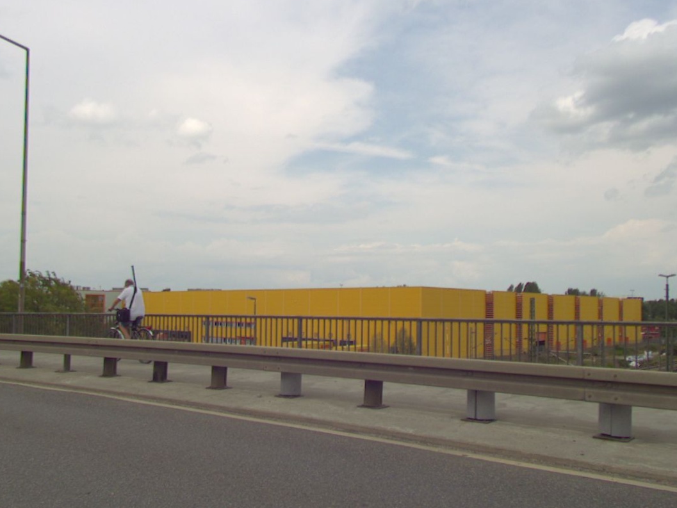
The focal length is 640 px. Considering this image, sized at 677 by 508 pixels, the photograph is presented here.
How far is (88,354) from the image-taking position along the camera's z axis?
12.8 meters

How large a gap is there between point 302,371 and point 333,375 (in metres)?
0.67

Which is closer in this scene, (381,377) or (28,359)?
(381,377)

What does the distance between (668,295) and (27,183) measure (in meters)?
43.5

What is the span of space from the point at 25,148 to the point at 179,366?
35.0ft

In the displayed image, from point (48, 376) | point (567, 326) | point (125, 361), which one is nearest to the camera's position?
point (567, 326)

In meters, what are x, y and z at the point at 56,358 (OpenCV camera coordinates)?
(-5.37, 1.93, 11.76)

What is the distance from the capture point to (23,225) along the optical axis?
17.6 metres

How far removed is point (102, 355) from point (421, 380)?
6880 mm

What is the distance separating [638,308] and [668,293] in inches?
1691

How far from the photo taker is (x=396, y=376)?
9.19 meters

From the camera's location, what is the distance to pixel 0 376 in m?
9.87

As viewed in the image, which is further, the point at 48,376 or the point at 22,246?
the point at 22,246

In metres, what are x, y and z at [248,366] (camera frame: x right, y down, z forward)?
(-1.49, 1.80, 10.41)

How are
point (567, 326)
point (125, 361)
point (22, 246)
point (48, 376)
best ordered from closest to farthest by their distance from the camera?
1. point (567, 326)
2. point (48, 376)
3. point (125, 361)
4. point (22, 246)

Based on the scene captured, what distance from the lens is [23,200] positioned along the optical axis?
17699mm

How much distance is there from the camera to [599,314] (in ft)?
28.5

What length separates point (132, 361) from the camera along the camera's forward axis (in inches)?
440

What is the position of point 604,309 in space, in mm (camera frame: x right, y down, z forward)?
(3505, 728, 8646)

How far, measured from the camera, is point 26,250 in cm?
1766

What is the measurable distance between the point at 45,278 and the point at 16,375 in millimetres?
50944

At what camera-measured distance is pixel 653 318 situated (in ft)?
27.2
